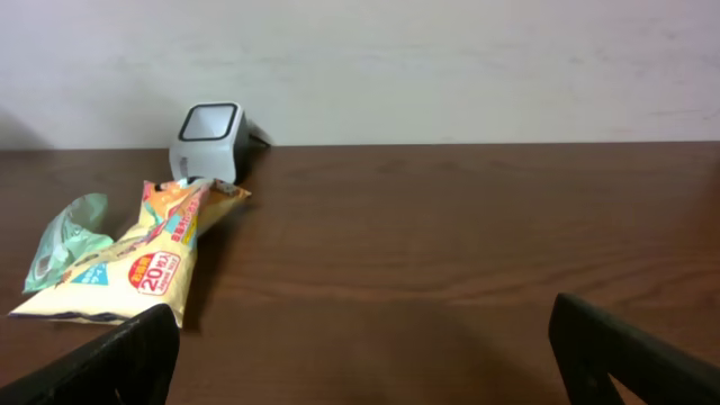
Q: which is deeper the spot at pixel [162, 363] or the spot at pixel [633, 190]
A: The spot at pixel [633, 190]
Q: Which has the larger depth value, the spot at pixel [29, 190] or the spot at pixel [483, 242]?
A: The spot at pixel [29, 190]
Q: In this picture, how far from the camera is the spot at pixel [575, 152]?
A: 55.6 centimeters
Q: Does the spot at pixel [415, 258] appear closer to the camera than the spot at pixel [642, 358] in this picture?
A: Nope
Q: The spot at pixel [483, 242] is how far from the spot at pixel [29, 190]?
A: 62.6 centimeters
Q: Give me the direct distance from the spot at pixel [162, 363] to the spot at pixel [415, 258].
A: 29.8 centimeters
